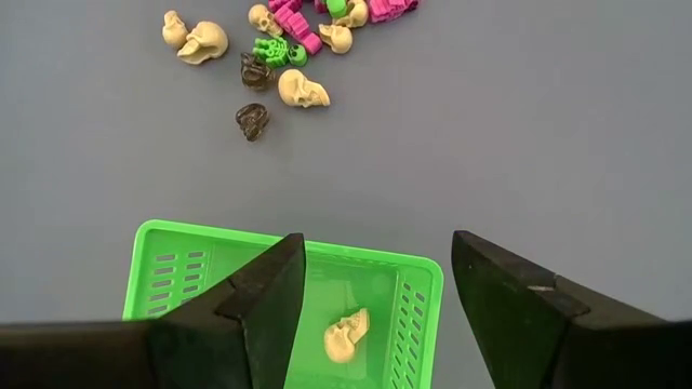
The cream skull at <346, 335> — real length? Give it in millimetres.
~30 mm
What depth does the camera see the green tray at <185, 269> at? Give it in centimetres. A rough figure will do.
~21 cm
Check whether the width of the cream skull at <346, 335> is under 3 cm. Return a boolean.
true
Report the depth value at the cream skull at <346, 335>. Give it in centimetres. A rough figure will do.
~20 cm
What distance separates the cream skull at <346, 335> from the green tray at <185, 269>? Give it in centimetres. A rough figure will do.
~10 cm
